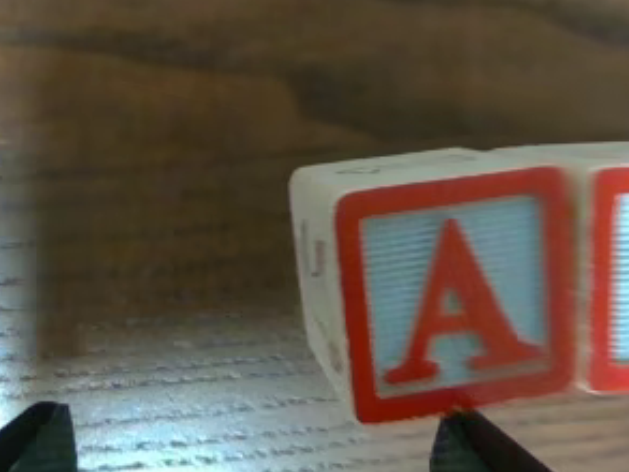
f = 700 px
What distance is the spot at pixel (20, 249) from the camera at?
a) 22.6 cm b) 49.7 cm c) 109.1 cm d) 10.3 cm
d) 10.3 cm
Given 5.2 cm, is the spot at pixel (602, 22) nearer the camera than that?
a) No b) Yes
a) No
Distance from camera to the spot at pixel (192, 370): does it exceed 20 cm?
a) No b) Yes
a) No
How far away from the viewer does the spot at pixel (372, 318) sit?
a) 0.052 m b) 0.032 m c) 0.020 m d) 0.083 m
d) 0.083 m
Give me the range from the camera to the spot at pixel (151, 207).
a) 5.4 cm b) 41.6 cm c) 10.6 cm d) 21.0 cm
c) 10.6 cm
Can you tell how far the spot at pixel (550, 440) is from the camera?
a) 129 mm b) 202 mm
a) 129 mm
